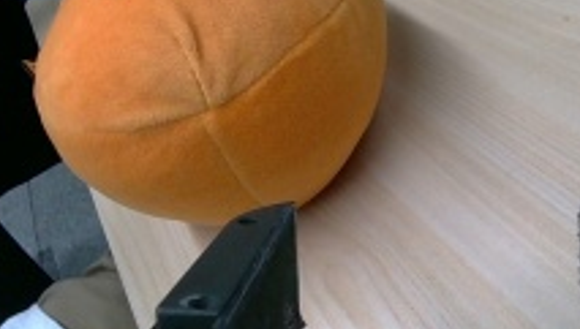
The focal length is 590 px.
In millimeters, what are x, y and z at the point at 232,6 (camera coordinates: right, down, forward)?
(-15, -44, 176)

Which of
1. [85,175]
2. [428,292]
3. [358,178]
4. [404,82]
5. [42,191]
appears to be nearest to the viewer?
[428,292]

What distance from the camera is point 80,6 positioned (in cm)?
18.6

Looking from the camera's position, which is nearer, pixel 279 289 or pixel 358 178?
pixel 279 289

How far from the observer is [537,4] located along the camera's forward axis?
0.774ft

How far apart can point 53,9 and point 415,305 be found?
1.448 ft

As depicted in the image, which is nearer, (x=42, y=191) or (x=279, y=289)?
(x=279, y=289)

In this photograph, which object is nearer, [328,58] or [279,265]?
[279,265]

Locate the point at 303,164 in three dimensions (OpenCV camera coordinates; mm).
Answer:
(5, 0, 198)

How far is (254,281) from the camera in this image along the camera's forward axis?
0.252 ft

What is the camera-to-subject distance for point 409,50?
25.9 centimetres

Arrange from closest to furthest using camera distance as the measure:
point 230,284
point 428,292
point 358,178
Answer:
point 230,284, point 428,292, point 358,178

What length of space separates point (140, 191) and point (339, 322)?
74 millimetres

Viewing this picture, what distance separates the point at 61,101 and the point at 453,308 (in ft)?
0.42

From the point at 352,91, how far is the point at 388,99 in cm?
5.1

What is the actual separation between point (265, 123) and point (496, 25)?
0.388ft

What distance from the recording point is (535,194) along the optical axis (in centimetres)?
17.7

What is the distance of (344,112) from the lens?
19.8cm

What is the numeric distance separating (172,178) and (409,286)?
8.0cm

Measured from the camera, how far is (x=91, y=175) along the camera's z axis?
0.20 meters

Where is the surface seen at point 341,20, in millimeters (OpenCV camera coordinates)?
(17, -45, 189)

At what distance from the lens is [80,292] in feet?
1.36

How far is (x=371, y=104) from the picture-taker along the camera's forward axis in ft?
0.70
